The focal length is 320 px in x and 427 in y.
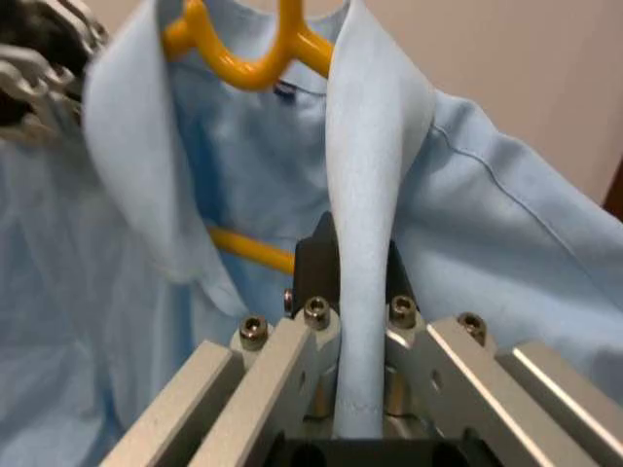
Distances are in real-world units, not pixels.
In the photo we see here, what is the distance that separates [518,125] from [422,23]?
0.23m

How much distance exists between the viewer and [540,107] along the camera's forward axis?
1.897ft

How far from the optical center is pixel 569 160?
585 mm

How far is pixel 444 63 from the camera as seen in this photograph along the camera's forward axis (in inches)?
23.74

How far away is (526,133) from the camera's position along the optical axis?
0.59m

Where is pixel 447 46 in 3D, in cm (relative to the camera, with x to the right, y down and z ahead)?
(26.3, -27.0, 59.4)

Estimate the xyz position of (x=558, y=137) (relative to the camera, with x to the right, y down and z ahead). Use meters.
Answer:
(0.466, -0.137, 0.582)

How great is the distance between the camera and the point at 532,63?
0.57m

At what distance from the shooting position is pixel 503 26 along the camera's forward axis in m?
0.56

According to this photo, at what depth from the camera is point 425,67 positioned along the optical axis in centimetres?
61.1

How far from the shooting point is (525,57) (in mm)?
567

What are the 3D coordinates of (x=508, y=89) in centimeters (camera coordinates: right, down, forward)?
(37.5, -20.5, 58.6)

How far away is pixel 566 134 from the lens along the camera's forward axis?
57.8 cm

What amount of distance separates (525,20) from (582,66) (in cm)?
11.5
